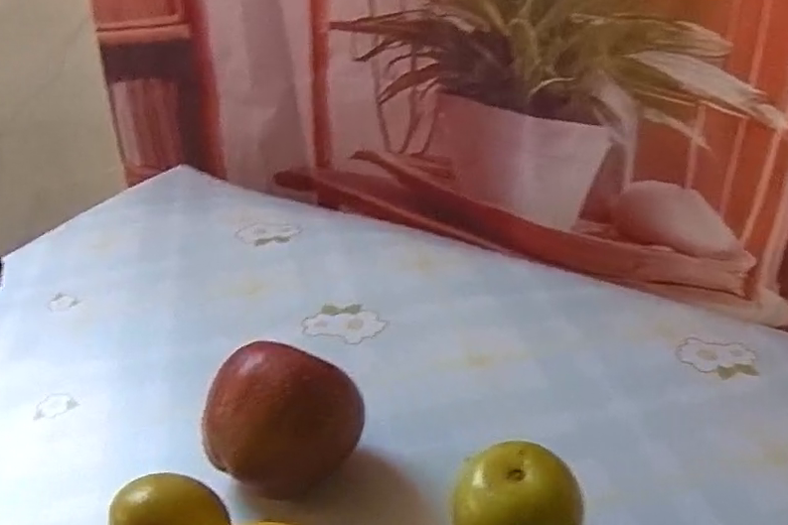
Prompt: If columns are counted from the image's left edge, is the green fruit at (513,483)'s column number minus the red apple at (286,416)'s positive or negative?
Response: positive

Prompt: To tow the red apple farther from the green fruit at (513,483), which way should the robot drag it, left or right?
Response: left

